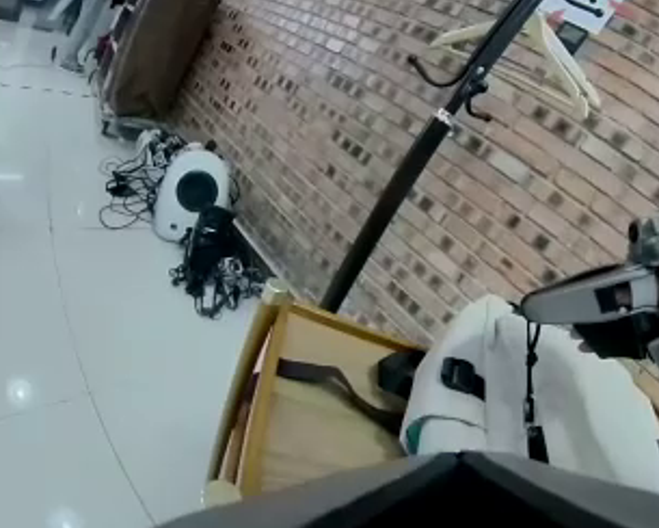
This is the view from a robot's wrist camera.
additional distance the point at [448, 226] beyond the point at [266, 412] = 698 mm.
closer one (the point at [258, 349], the point at [478, 470]) = The point at [478, 470].
the point at [428, 368] depth beyond the point at [584, 503] = 272 mm.
the point at [398, 392] range from camera = 342 mm.
